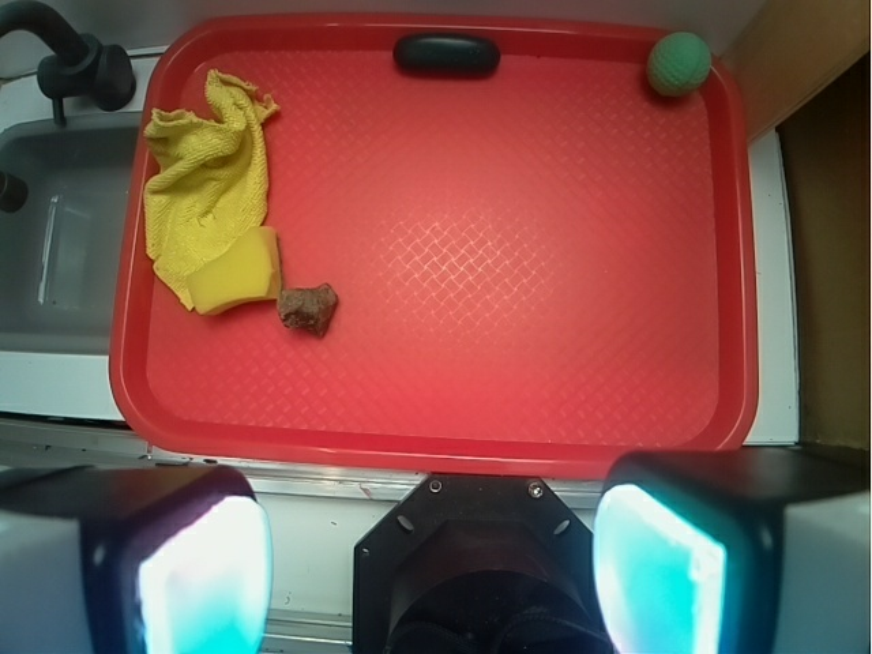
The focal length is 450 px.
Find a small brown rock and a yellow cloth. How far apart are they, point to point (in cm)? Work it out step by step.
Small brown rock: at (309, 308), depth ≈ 26.0 cm
Yellow cloth: at (206, 184), depth ≈ 27.8 cm
Offset in the image plane ≈ 10.7 cm
Depth offset = 27.8 - 26.0 = 1.8 cm
Straight-line distance = √(offset in the image plane² + depth offset²) = √(10.7² + 1.8²) = 10.9 cm
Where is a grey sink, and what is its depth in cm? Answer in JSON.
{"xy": [55, 245], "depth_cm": 29.7}
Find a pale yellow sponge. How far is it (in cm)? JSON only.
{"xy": [239, 277], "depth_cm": 26.5}
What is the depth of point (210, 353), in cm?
27.7
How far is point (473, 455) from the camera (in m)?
0.254
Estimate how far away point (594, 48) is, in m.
0.286
